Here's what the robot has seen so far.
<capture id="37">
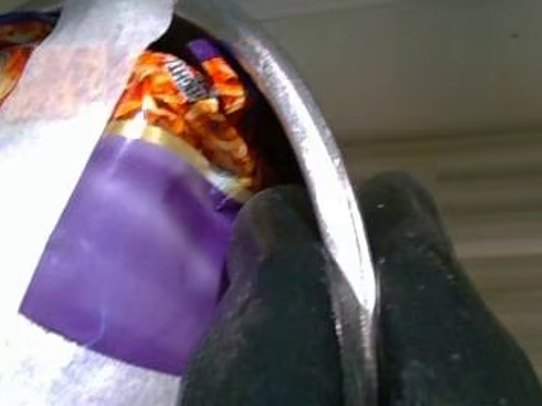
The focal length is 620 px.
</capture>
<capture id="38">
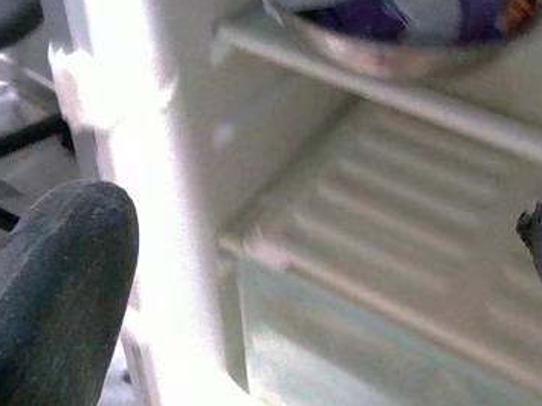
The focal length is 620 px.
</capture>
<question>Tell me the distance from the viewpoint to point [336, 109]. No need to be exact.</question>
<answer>54cm</answer>
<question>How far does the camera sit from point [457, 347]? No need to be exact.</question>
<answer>39cm</answer>
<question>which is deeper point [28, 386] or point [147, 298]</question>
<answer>point [147, 298]</answer>
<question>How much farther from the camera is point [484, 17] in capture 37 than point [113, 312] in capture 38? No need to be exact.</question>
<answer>32cm</answer>
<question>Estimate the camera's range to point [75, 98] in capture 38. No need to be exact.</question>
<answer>29cm</answer>
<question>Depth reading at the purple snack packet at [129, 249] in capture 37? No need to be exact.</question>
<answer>10cm</answer>
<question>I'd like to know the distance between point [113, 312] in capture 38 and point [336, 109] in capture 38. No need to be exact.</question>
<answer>47cm</answer>
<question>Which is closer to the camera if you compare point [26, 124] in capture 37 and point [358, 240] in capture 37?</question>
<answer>point [358, 240] in capture 37</answer>
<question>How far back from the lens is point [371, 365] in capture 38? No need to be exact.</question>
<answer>46cm</answer>
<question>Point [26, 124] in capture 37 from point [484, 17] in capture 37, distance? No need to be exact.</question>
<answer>38cm</answer>
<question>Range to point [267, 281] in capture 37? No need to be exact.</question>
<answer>7cm</answer>
